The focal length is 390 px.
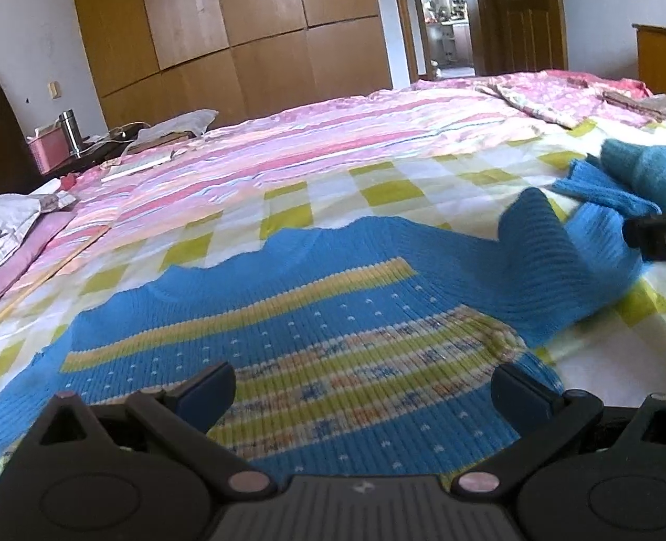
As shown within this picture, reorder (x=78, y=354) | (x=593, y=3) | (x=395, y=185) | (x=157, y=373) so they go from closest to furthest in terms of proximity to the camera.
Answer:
1. (x=157, y=373)
2. (x=78, y=354)
3. (x=395, y=185)
4. (x=593, y=3)

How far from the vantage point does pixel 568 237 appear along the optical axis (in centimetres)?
19.9

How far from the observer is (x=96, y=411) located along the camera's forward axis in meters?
0.083

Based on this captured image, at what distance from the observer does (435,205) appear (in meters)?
0.348

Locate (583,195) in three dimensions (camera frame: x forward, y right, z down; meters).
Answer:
(0.298, 0.227, -0.069)

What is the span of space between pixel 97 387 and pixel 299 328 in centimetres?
15.2

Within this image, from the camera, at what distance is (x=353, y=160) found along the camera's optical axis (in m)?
0.528

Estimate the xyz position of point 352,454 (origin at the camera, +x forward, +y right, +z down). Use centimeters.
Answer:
(16.2, 0.8, 8.3)

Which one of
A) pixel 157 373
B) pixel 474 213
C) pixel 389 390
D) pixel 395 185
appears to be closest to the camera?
pixel 389 390

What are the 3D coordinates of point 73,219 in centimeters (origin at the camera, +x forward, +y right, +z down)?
(71.5, -57.3, -11.1)

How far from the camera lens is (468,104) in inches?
28.39

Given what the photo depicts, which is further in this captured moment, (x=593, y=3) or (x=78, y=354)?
(x=593, y=3)

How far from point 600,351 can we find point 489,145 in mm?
393

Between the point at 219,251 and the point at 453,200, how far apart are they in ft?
0.752

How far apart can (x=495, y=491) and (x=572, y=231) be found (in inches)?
11.13

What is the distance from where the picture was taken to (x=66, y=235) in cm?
64.6

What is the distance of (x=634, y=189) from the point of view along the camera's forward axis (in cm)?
26.1

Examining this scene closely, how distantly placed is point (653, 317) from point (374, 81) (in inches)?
84.83

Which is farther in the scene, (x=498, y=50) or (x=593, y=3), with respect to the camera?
(x=498, y=50)

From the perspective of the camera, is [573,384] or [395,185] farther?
[395,185]

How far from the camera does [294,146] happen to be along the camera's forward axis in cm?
68.6

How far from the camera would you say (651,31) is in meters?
0.897

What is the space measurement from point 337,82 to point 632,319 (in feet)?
6.974
